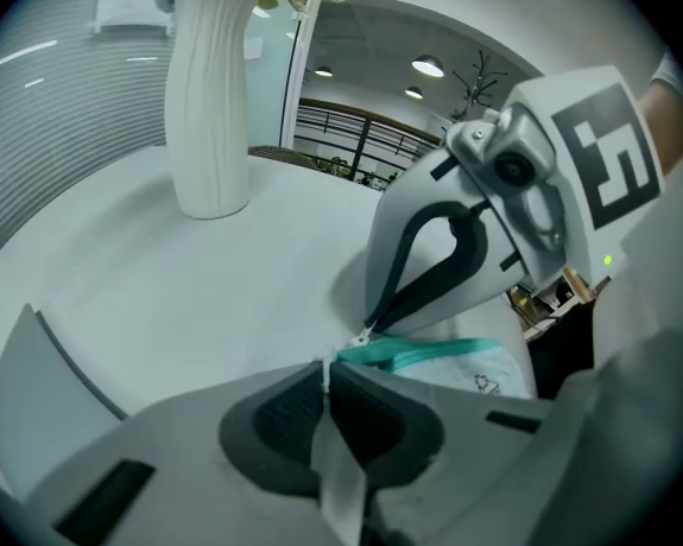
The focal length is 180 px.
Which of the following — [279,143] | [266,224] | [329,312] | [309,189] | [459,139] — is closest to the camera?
[459,139]

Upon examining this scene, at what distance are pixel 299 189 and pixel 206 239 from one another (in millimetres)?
165

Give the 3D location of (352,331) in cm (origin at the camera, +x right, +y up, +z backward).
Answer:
(0.8, -4.4, -13.0)

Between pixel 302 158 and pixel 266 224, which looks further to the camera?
pixel 302 158

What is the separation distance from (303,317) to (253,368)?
0.049 meters

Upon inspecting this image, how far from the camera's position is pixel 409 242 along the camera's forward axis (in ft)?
0.311

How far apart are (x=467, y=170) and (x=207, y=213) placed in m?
0.225

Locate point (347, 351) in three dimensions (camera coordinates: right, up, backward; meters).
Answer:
(0.005, -0.055, -0.119)

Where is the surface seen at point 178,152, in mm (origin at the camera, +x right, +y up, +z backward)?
(-148, 113, -108)

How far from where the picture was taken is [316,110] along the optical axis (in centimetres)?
209.7

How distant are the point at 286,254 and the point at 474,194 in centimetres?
14.9

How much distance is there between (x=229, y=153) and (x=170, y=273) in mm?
126

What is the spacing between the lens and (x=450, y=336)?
151 millimetres

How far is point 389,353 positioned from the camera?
0.105 m

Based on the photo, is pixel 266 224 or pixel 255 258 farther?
pixel 266 224

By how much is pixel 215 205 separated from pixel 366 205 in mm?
214

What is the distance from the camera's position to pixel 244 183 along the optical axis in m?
0.175

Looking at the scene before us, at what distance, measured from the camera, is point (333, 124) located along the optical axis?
2.201m

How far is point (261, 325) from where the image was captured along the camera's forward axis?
0.370 ft

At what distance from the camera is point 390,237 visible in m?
0.096

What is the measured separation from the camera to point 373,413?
65mm

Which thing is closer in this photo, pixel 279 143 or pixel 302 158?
pixel 302 158

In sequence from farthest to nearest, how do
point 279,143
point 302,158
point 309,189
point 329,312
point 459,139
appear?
point 279,143 > point 302,158 > point 309,189 > point 329,312 > point 459,139
